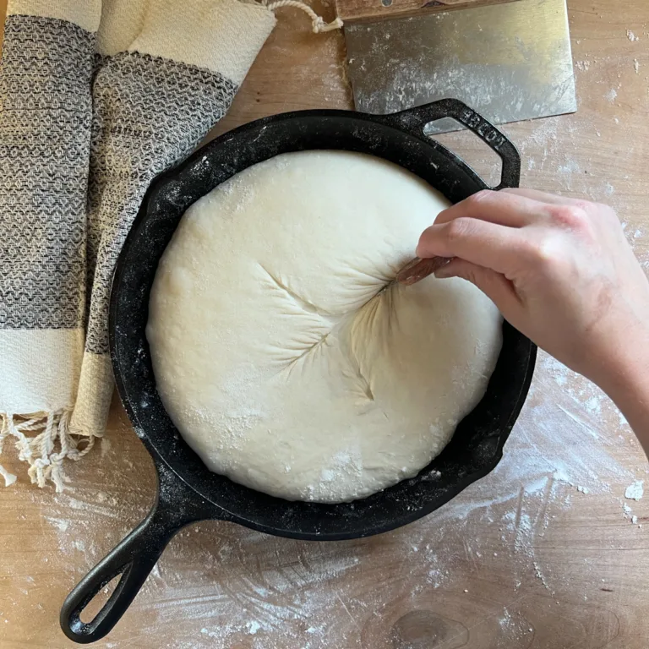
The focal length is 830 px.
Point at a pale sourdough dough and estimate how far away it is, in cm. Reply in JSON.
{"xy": [314, 329], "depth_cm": 60.3}
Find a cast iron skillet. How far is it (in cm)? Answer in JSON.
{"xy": [166, 441], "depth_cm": 61.3}
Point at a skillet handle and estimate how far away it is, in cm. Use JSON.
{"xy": [125, 566], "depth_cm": 57.7}
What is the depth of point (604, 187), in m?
0.67
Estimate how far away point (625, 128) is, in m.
0.67
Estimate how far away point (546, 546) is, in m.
0.67
